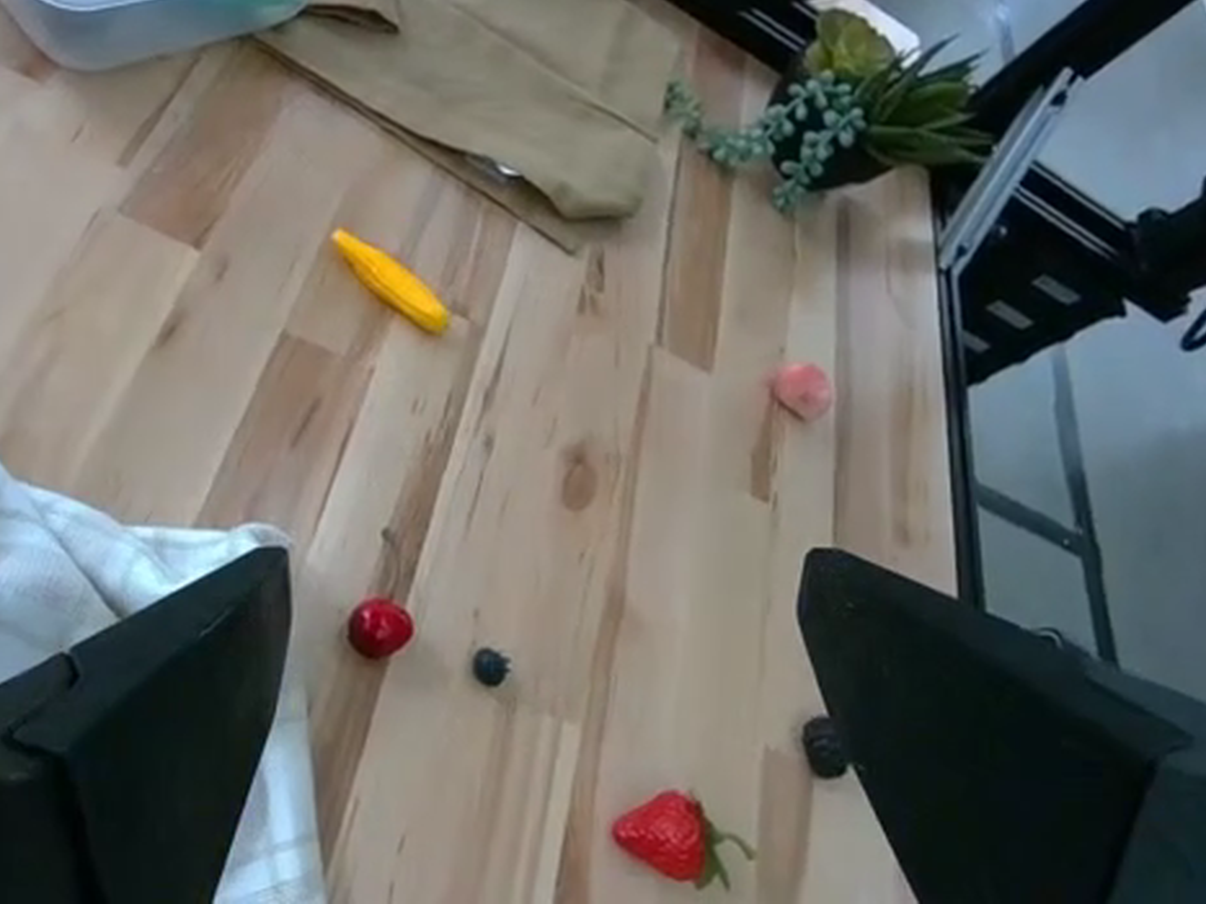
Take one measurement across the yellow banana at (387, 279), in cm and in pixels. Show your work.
Actual size ≈ 6.6 cm
Edge pixels: (332, 235), (445, 325)
Size in the image = √((445 − 332)² + (325 − 235)²) = 144 px
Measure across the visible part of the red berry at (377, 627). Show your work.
Actual size ≈ 2.4 cm
Edge pixels: (347, 627), (411, 627)
Size in the image = 411 − 347 = 64 px
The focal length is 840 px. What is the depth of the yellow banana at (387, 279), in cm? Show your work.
Depth = focal length × actual size / size in the image = 840 × 6.6 / 144 = 38.5 cm
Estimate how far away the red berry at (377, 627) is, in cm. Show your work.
Depth = focal length × actual size / size in the image = 840 × 2.4 / 64 = 31.5 cm
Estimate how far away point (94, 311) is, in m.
0.331
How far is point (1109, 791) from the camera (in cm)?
6.2
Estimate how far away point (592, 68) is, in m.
0.523
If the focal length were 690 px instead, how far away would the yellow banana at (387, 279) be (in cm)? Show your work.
Depth = focal length × actual size / size in the image = 690 × 6.6 / 144 = 31.6 cm
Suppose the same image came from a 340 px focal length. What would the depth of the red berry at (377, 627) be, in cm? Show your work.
Depth = focal length × actual size / size in the image = 340 × 2.4 / 64 = 12.8 cm
